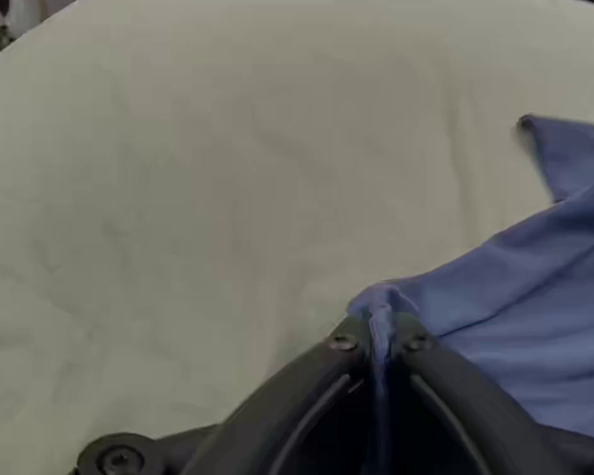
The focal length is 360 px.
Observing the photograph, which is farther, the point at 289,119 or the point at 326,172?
the point at 289,119

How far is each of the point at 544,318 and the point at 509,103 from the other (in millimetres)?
228

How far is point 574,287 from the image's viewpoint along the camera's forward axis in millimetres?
154

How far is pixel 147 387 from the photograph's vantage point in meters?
0.168

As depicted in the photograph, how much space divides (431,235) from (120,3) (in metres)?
0.800

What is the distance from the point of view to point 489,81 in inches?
12.07

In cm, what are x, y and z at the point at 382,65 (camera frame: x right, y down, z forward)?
(8.5, -17.8, 33.6)

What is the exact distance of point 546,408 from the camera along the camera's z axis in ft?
0.417

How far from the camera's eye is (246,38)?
40.6cm

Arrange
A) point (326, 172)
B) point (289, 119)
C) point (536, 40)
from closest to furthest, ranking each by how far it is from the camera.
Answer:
point (326, 172)
point (289, 119)
point (536, 40)

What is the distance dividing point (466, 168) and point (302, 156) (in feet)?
0.396

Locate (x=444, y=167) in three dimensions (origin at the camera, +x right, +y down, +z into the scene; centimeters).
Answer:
(10.4, -4.8, 23.7)

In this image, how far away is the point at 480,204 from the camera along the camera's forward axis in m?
0.213

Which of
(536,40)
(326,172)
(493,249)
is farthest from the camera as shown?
(536,40)

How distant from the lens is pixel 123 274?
0.210 meters

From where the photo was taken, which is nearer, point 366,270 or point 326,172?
point 366,270

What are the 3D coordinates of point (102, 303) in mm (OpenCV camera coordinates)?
(-116, 43, 199)

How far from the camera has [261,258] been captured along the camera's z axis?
208 mm

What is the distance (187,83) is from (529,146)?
33.5 cm

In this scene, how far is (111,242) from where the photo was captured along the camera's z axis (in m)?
0.225

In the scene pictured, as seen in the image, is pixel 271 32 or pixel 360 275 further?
pixel 271 32

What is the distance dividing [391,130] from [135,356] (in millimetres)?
237

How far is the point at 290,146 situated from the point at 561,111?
26.5 centimetres
